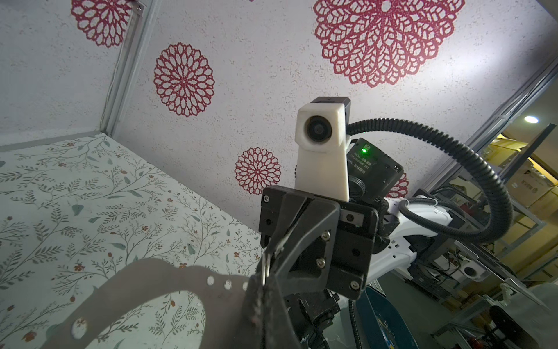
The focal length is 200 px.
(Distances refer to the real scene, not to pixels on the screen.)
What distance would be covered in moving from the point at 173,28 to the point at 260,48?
0.276 m

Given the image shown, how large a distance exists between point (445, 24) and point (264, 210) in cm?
71.6

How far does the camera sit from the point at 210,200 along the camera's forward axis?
0.768 m

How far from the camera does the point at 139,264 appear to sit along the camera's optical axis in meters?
0.399

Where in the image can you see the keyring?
[266,270]

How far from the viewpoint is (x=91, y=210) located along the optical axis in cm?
43.0

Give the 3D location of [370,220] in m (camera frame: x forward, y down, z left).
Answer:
(0.157, 0.036, -0.087)

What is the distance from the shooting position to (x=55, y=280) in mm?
309

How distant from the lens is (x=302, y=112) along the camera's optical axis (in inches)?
6.07

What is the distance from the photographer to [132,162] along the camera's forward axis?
625 millimetres

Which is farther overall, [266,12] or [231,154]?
[231,154]

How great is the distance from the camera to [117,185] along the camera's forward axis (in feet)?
1.713

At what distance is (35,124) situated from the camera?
0.497 meters

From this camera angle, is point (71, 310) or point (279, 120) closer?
point (71, 310)

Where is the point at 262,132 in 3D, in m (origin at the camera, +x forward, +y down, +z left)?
(0.668, -0.130, -0.001)

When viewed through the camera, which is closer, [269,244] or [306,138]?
[269,244]

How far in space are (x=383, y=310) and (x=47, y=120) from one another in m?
1.191

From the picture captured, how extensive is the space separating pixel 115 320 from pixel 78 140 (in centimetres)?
49.9
